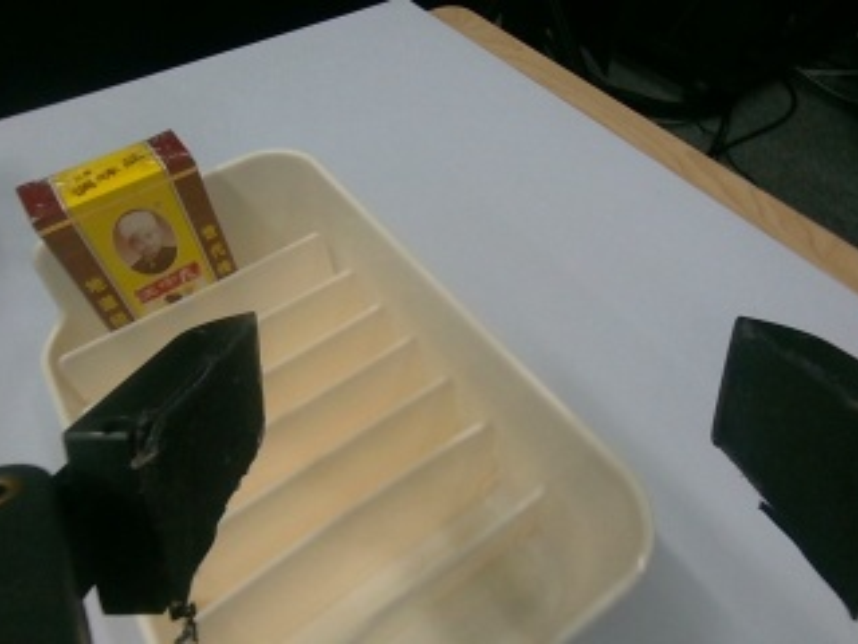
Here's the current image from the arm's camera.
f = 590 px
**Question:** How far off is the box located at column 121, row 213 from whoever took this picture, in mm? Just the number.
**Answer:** 213

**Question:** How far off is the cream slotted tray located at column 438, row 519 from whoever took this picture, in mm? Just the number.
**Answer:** 243

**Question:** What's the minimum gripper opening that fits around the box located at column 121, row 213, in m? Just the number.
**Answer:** 0.056

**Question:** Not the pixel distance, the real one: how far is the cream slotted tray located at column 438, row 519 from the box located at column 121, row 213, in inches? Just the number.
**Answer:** 6.7

